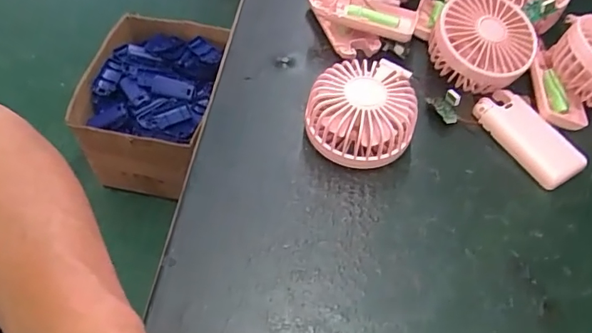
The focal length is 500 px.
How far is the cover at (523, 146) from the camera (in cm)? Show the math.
Endpoints: (483, 97), (567, 181)
True size ≈ 9.8 cm
Apparent size = √((567 - 483)² + (181 - 97)²) = 119 px
Distance = focal length · true size / apparent size = 500 · 9.8 / 119 = 41.2 cm
